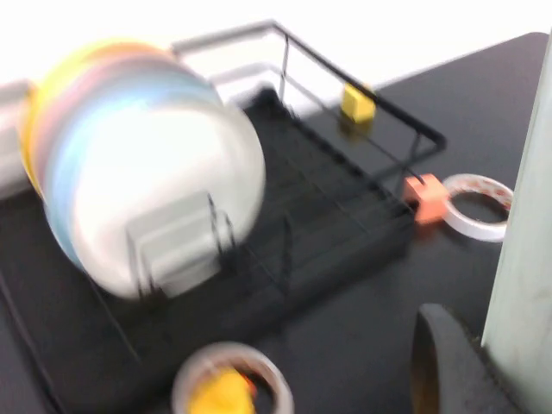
- Find the distance between pixel x=424, y=78 and the camera. Report lengths in centimetres.
- Roughly 90.1 centimeters
- Calculate the distance from pixel x=112, y=73 to pixel x=52, y=360. Report lengths in centimetres.
- Roughly 26.7 centimeters
- Taking depth into account, what's the distance between pixel x=469, y=250 and pixel x=137, y=43 (centimetres)?
- Roughly 42.8 centimeters
